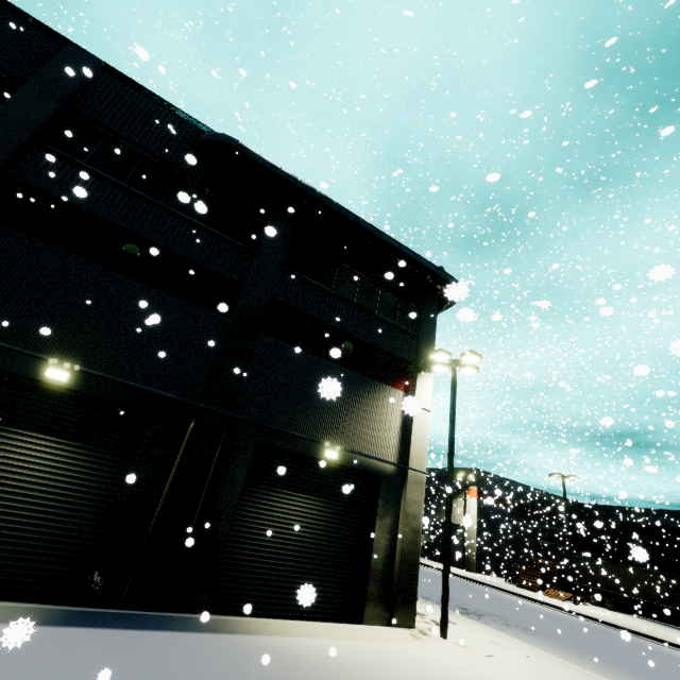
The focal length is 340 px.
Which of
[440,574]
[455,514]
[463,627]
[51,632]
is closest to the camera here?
[51,632]

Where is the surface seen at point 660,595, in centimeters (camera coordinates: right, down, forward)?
(2765, 2205, 2934)

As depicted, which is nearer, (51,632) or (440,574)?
(51,632)

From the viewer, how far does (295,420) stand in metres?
11.6

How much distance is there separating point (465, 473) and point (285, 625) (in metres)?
38.8

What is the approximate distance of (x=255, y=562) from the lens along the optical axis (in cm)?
994

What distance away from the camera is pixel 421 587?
21891 mm

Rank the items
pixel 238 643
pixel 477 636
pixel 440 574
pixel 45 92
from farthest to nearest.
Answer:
pixel 440 574 > pixel 477 636 > pixel 45 92 > pixel 238 643

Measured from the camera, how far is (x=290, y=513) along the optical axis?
10.9 meters

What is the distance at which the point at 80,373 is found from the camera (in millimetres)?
8898

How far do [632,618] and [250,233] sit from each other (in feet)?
129

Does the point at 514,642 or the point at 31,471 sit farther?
the point at 514,642

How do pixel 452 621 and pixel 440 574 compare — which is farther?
pixel 440 574

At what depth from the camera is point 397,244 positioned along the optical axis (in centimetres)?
1504

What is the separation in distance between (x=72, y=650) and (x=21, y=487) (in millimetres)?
4110

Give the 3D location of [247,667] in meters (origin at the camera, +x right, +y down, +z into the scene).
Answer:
(-1.75, 6.17, 6.40)

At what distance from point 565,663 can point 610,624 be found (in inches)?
660

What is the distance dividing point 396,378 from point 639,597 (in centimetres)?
3608

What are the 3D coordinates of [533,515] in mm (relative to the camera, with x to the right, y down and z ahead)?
(25272, 22918, 44312)

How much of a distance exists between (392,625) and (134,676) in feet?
27.5

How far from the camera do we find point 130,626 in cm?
707

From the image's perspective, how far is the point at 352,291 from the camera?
1480 centimetres

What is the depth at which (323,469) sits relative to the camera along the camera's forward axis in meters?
11.9
